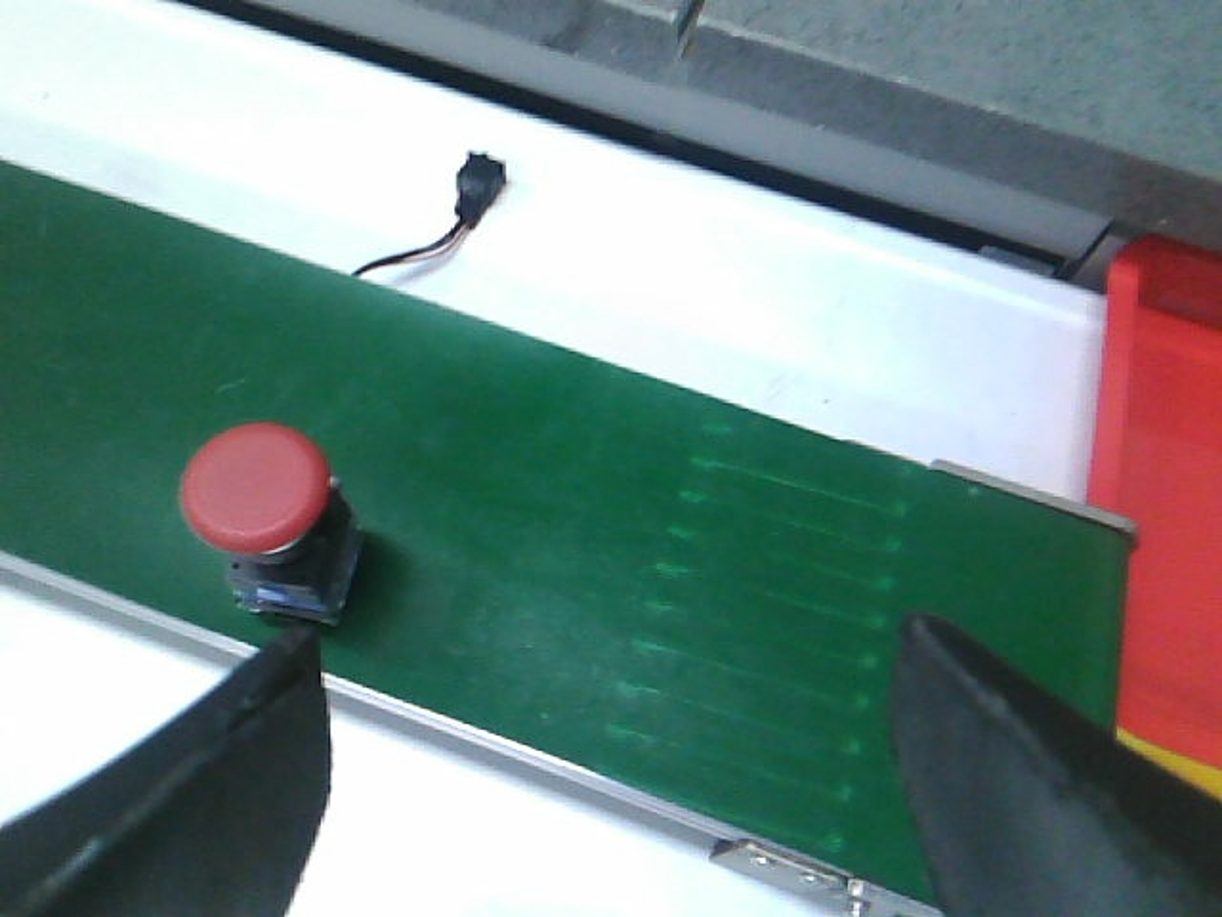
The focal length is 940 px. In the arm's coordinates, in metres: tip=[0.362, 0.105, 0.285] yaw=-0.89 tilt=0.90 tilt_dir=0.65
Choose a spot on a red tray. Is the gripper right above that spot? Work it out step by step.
Red tray: pixel (1156, 469)
Spot straight below the gripper: (602, 901)
Gap right in the image ≈ 0.257 m
Gap up in the image ≈ 0.178 m
Image right, in the arm's axes = (cos(yaw), sin(yaw)) = (cos(-0.89), sin(-0.89)) = (0.629, -0.777)
Image up, in the arm's axes = (-sin(yaw), cos(yaw)) = (0.777, 0.629)
Move = gap right * image right + gap up * image up = 0.257 * (0.629, -0.777) + 0.178 * (0.777, 0.629) = (0.300, -0.088) m
Goal = tip + move = (0.362, 0.105) + (0.300, -0.088) = (0.662, 0.017) m
Distance to move = sqrt(0.300^2 + (-0.088)^2) = 0.313 m
Lined up (within 0.02 m)? 0.313 >= 0.02, so no
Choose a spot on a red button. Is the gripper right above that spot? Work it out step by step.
Red button: pixel (256, 486)
Spot straight below the gripper: (602, 901)
Gap right in the image ≈ -0.098 m
Gap up in the image ≈ 0.091 m
Image right, in the arm's axes = (cos(yaw), sin(yaw)) = (cos(-0.89), sin(-0.89)) = (0.629, -0.777)
Image up, in the arm's axes = (-sin(yaw), cos(yaw)) = (0.777, 0.629)
Move = gap right * image right + gap up * image up = -0.098 * (0.629, -0.777) + 0.091 * (0.777, 0.629) = (0.009, 0.133) m
Goal = tip + move = (0.362, 0.105) + (0.009, 0.133) = (0.371, 0.238) m
Distance to move = sqrt(0.009^2 + 0.133^2) = 0.133 m
Lined up (within 0.02 m)? 0.133 >= 0.02, so no
